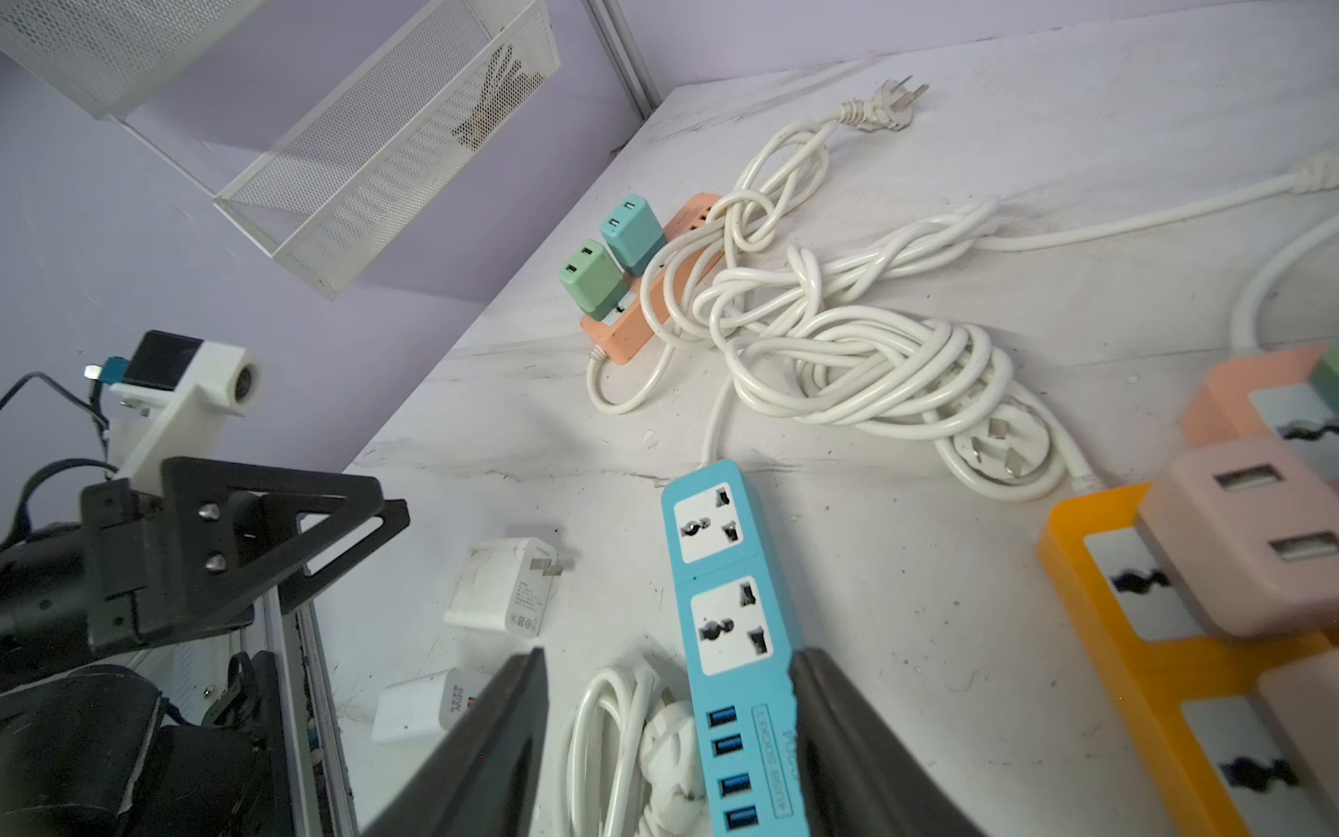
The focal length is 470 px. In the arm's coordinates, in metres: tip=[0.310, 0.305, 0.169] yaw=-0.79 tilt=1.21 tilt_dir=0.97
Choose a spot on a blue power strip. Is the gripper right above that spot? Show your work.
Blue power strip: at (736, 614)
Where the gripper would land: (825, 762)
Gap right in the picture ≈ -0.022 m
Gap up in the picture ≈ 0.050 m
Picture right, in the arm's axes = (cos(yaw), sin(yaw)) = (cos(-0.79), sin(-0.79)) = (0.704, -0.710)
Picture up, in the arm's axes = (-sin(yaw), cos(yaw)) = (0.710, 0.704)
Move = gap right × picture right + gap up × picture up = -0.022 × (0.704, -0.710) + 0.050 × (0.710, 0.704) = (0.020, 0.051) m
Target = tip + move = (0.310, 0.305) + (0.020, 0.051) = (0.330, 0.356) m
Length of the move = √(0.020² + 0.051²) = 0.055 m
Lined up (within 0.02 m)? 0.055 ≥ 0.02, so no
